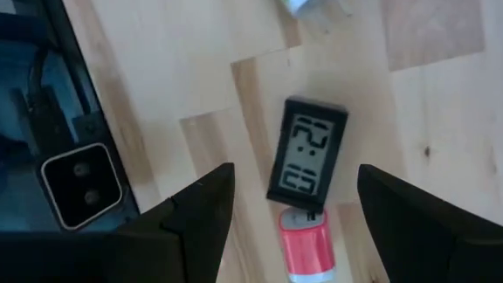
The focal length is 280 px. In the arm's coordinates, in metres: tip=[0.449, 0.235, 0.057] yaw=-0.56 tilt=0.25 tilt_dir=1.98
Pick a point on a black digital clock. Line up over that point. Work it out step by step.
Black digital clock: pixel (306, 154)
Spot straight below the gripper: (308, 141)
Offset right in the picture ≈ -0.001 m
Offset up in the picture ≈ -0.008 m
Picture right, in the arm's axes = (cos(yaw), sin(yaw)) = (cos(-0.56), sin(-0.56)) = (0.847, -0.531)
Picture up, in the arm's axes = (-sin(yaw), cos(yaw)) = (0.531, 0.847)
Move = offset right * picture right + offset up * picture up = -0.001 * (0.847, -0.531) + (-0.008) * (0.531, 0.847) = (-0.005, -0.006) m
New position = tip + move = (0.449, 0.235) + (-0.005, -0.006) = (0.444, 0.229) m
Distance to move = sqrt((-0.005)^2 + (-0.006)^2) = 0.008 m
Lined up to begin with (within 0.02 m)? 0.008 < 0.02, so yes
